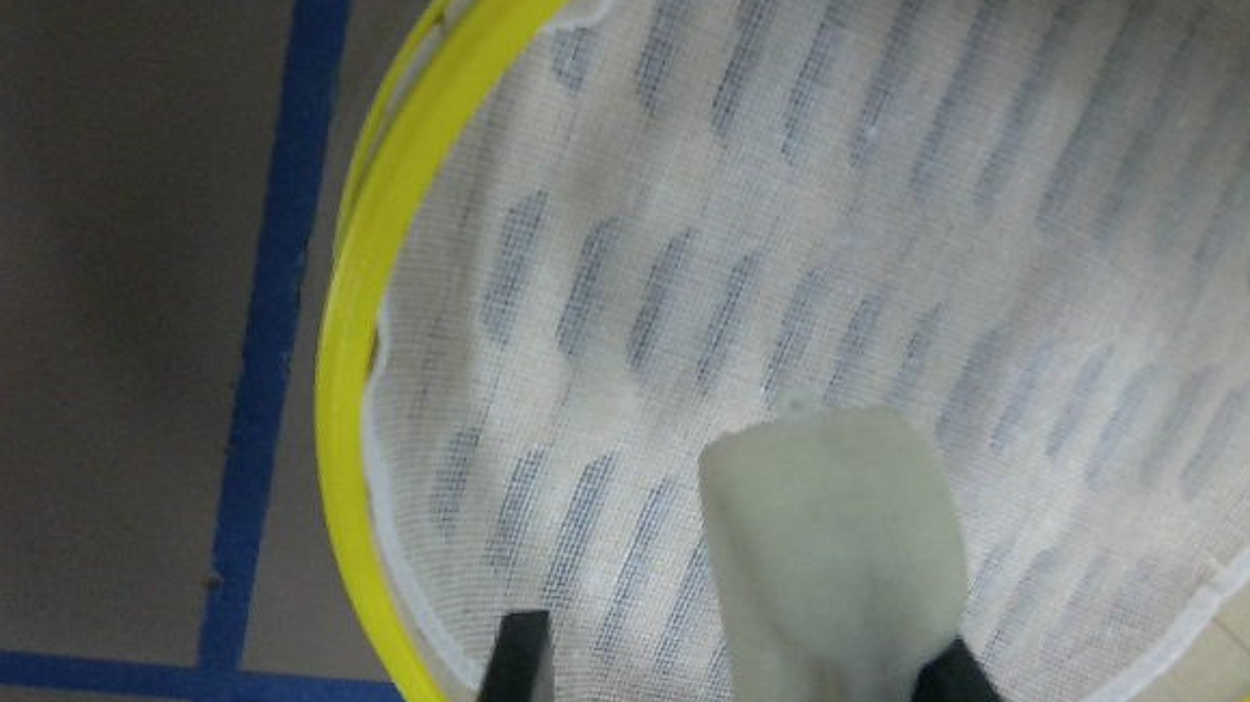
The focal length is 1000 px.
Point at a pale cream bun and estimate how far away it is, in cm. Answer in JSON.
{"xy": [834, 571], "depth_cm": 14.3}
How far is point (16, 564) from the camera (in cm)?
21.7
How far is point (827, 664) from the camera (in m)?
0.143
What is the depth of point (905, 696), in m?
0.139
